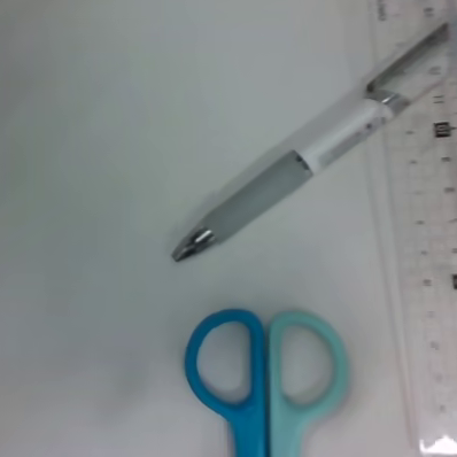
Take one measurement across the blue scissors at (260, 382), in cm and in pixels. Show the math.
True size ≈ 5.2 cm
Opposite edges: (190, 382), (348, 382)
Size in pixels = 348 - 190 = 158 px
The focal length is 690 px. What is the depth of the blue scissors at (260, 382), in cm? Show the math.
Depth = focal length × true size / size in pixels = 690 × 5.2 / 158 = 22.7 cm
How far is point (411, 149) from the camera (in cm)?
24.3
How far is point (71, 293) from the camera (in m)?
0.248
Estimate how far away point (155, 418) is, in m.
0.238
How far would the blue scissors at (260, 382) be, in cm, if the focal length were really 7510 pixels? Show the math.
Depth = focal length × true size / size in pixels = 7510 × 5.2 / 158 = 247.2 cm
